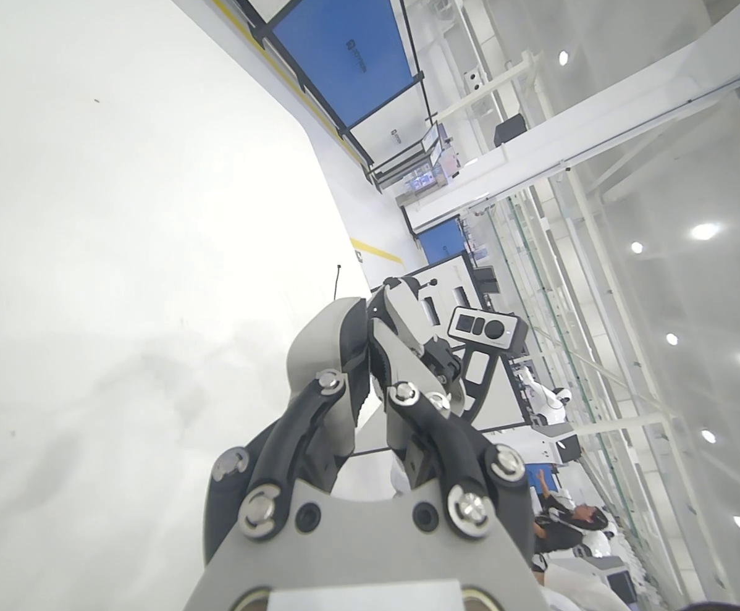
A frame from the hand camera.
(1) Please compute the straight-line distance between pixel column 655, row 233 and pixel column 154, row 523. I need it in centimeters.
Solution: Around 487 centimeters.
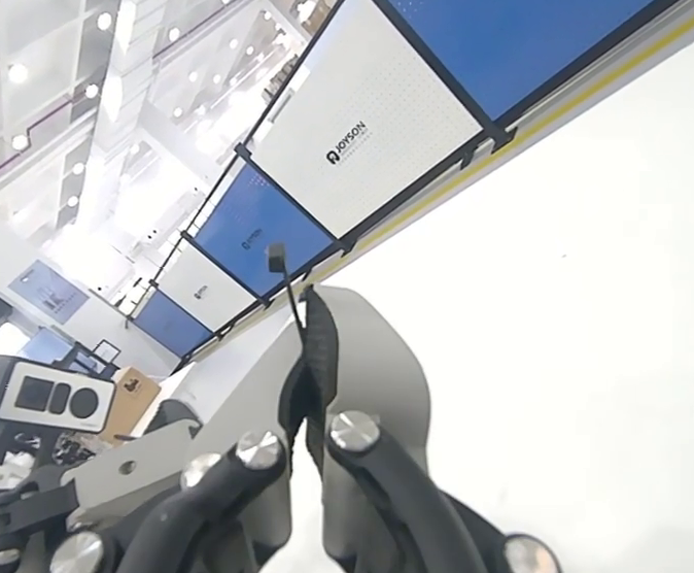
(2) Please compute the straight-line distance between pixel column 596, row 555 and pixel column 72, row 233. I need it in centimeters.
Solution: Around 755 centimeters.
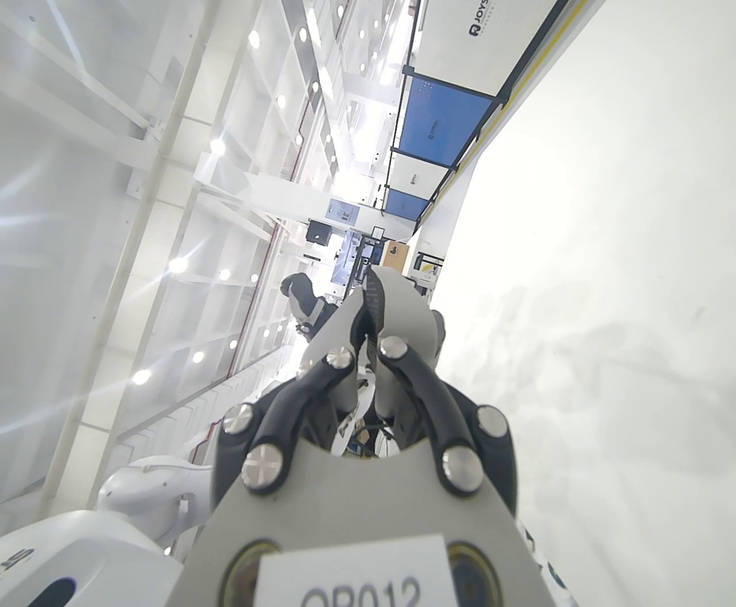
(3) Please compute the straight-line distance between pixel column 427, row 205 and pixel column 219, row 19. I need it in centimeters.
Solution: Around 518 centimeters.
